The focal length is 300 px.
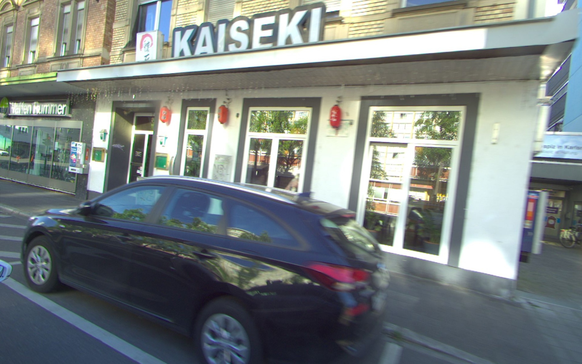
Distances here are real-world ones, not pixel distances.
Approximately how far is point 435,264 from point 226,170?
5265 millimetres

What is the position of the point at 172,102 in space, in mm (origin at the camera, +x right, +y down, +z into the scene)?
(-3525, -2491, 8829)

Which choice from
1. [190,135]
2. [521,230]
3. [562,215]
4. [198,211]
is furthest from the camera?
[562,215]

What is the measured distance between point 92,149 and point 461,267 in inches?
453

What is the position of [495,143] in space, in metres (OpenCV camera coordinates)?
(3.51, -0.79, 5.17)

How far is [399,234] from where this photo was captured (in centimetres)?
590

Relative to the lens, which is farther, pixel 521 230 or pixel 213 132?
pixel 213 132

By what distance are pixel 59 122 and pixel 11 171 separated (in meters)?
4.15

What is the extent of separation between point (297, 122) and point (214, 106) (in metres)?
4.04

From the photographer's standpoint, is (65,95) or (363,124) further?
(65,95)

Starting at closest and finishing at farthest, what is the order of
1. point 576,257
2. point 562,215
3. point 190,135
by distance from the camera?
point 190,135 < point 576,257 < point 562,215

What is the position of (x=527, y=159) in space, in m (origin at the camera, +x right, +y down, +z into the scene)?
(3.95, -0.50, 5.02)

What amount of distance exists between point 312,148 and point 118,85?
6.44m

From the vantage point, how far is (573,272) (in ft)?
25.2

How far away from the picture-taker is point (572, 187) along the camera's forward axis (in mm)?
16688

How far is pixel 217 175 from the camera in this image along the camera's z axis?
26.2 ft

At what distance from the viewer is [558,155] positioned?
9569 millimetres

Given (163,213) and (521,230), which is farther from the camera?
(521,230)

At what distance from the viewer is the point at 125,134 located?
10402mm

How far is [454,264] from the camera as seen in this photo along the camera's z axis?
538 cm

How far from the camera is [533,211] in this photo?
506cm

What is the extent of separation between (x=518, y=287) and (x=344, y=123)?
15.3ft

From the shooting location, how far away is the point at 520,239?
16.5 feet
